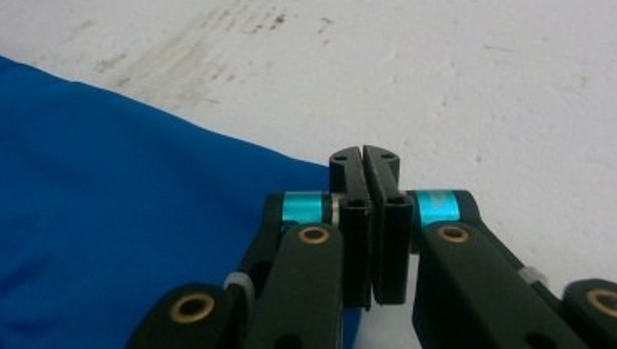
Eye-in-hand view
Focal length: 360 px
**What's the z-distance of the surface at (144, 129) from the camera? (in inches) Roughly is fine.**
7 in

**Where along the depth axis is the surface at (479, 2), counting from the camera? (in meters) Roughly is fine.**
0.20 m

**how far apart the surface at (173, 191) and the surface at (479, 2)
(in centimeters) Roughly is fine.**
19 cm

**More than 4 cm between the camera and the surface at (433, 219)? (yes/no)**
yes

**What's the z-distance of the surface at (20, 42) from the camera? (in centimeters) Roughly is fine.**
30 cm

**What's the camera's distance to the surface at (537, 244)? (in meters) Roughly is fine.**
0.11 m

